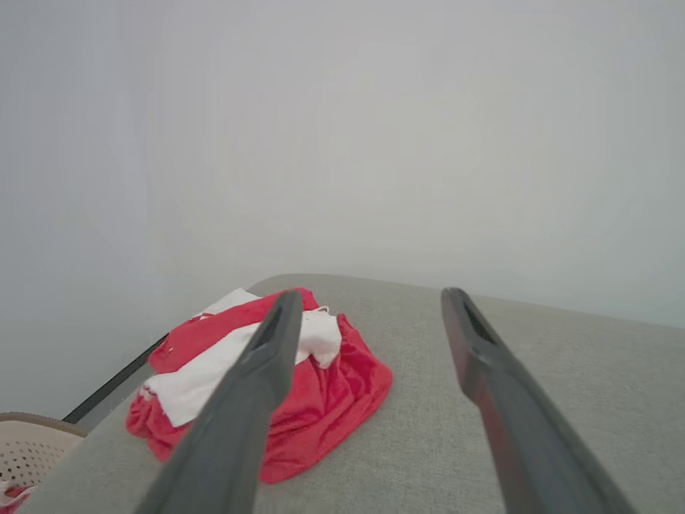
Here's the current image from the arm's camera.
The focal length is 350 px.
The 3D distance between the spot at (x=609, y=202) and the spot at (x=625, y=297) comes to 0.186 meters.
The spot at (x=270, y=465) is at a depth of 0.250 meters.
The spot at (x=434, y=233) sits 0.621 meters from the camera.
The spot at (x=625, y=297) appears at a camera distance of 0.587 meters.
